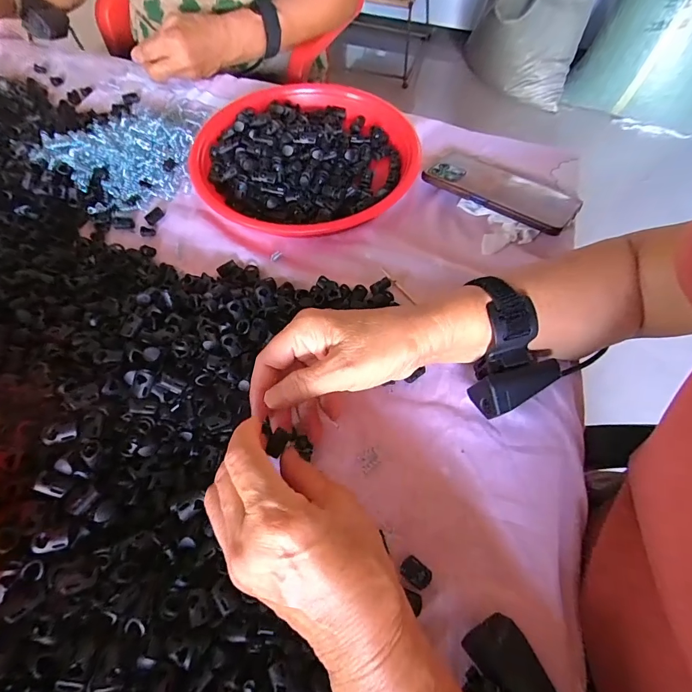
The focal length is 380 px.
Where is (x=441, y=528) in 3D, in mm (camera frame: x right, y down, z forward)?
(69, 133, 279)

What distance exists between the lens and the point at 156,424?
0.923ft

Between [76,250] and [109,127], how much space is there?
0.182m

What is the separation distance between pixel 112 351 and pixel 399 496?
24.4 cm

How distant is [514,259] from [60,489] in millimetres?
412

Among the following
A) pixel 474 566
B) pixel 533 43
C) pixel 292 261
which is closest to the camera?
pixel 474 566

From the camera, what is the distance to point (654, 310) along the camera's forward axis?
313mm

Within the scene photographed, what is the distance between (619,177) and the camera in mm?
1385

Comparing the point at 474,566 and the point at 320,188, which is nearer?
the point at 474,566

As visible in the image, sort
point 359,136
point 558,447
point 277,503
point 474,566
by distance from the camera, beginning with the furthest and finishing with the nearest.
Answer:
point 359,136
point 558,447
point 474,566
point 277,503

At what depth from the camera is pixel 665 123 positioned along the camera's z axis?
1.252 meters

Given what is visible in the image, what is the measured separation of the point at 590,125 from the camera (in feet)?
4.421

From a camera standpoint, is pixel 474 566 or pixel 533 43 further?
pixel 533 43

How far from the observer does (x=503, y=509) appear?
0.932ft

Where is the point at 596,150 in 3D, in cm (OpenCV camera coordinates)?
(89.8, -70.1, 137.5)

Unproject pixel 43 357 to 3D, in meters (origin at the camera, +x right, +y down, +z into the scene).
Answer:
(-0.225, 0.008, 0.286)

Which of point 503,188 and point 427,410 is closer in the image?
point 427,410

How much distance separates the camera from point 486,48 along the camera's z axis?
1.269 m

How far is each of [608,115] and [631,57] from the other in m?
0.166

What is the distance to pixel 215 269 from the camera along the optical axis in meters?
0.382

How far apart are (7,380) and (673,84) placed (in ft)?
5.659

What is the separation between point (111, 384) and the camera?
0.277 metres

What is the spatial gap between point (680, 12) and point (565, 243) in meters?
1.254
